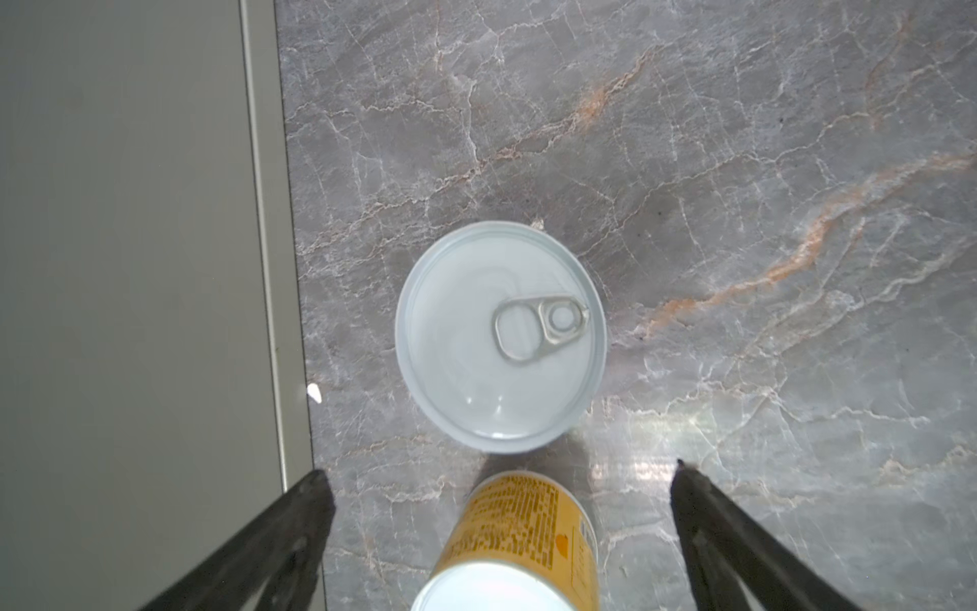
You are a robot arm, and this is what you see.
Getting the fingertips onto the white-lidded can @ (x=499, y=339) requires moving 0.00 metres to the right, 0.02 metres up and 0.04 metres forward.
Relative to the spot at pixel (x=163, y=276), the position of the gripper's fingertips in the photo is lower.
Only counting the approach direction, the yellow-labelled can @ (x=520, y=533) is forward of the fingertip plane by 0.02 metres.
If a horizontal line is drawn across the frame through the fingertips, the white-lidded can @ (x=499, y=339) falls above it.
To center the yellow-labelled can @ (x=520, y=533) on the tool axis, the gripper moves 0.01 metres to the right and 0.06 metres down.
